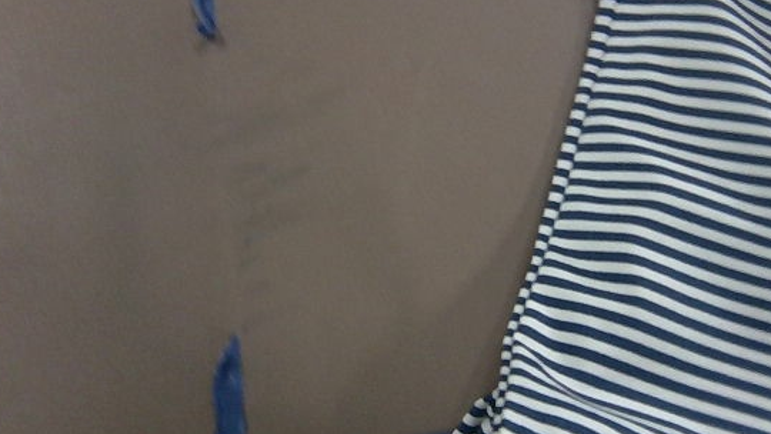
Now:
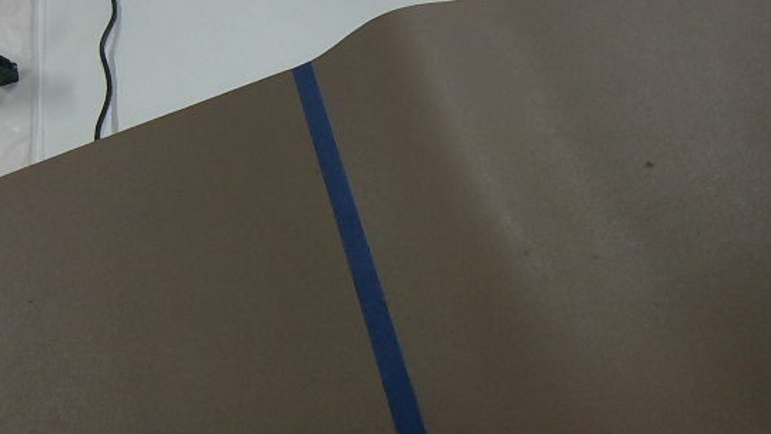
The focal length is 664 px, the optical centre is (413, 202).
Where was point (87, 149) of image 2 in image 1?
out of view
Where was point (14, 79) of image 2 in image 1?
out of view
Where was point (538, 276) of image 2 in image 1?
out of view
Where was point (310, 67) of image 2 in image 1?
out of view
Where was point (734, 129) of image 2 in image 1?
out of view
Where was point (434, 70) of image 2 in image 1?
out of view
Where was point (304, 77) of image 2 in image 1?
out of view
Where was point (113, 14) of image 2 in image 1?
out of view
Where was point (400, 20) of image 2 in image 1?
out of view
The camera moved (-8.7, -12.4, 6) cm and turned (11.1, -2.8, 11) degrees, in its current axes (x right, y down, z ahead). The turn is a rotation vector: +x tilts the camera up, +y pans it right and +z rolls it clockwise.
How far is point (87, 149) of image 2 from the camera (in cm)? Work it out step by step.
Match in image 1: out of view, so can't triangulate
Depth ~ 32.4 cm
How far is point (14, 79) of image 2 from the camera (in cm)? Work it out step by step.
Match in image 1: out of view, so can't triangulate
Depth ~ 50.7 cm
